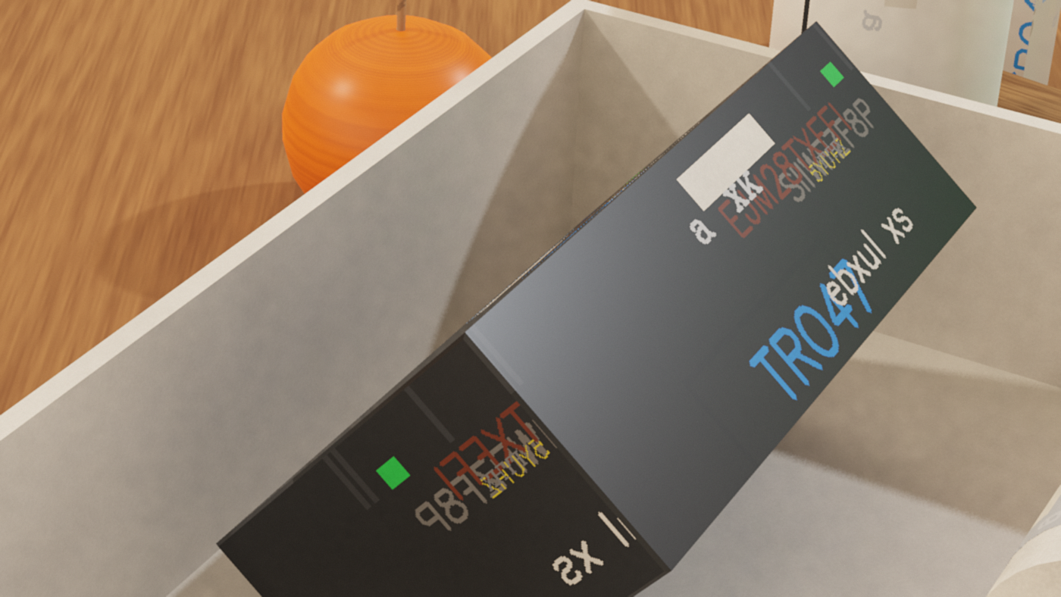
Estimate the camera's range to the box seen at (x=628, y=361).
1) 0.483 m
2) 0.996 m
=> 1)
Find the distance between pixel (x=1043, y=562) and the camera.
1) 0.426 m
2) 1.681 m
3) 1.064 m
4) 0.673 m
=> 1)
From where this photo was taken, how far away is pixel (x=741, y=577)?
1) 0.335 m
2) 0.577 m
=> 2)
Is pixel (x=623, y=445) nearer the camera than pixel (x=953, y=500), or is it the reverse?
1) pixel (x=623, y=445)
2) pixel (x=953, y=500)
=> 1)
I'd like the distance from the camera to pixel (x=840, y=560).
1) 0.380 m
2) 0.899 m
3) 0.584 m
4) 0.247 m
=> 3)
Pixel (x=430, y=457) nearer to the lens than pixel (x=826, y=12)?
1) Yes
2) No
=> 1)
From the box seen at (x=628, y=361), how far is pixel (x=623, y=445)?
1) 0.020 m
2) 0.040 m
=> 1)
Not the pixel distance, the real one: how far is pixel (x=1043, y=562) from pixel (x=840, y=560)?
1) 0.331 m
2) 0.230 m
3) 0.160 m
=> 3)
